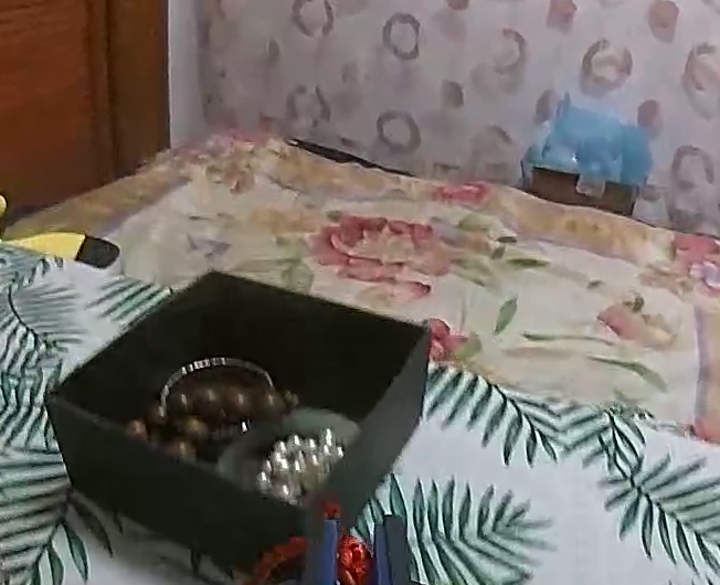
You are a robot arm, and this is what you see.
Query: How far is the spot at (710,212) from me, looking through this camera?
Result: roughly 1.88 metres
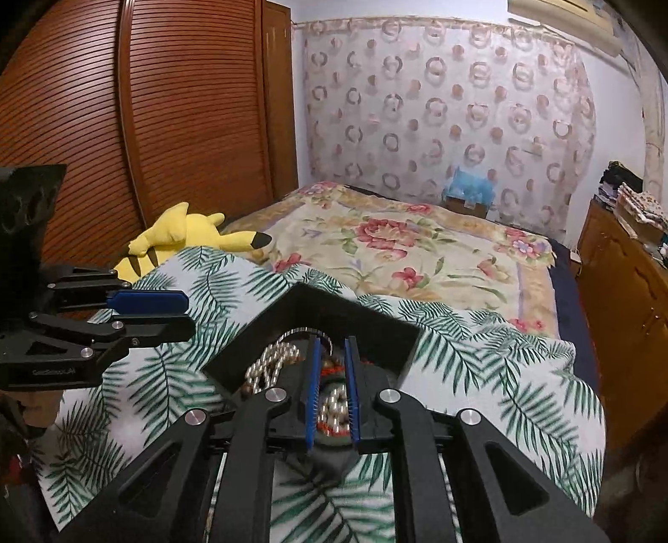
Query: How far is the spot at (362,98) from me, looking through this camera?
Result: roughly 1.69 metres
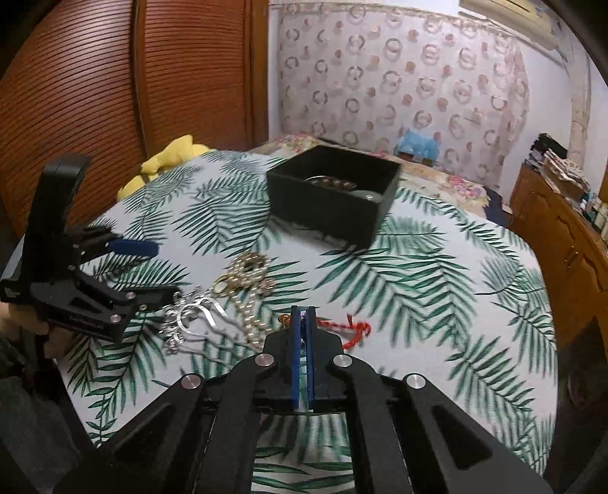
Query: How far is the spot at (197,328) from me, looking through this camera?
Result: roughly 0.17 metres
